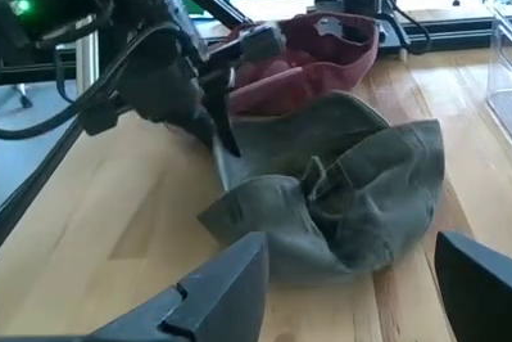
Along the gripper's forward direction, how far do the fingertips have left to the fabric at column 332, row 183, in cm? approximately 22.3 cm
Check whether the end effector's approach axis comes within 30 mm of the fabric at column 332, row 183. no
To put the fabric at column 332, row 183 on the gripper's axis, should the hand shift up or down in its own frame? down
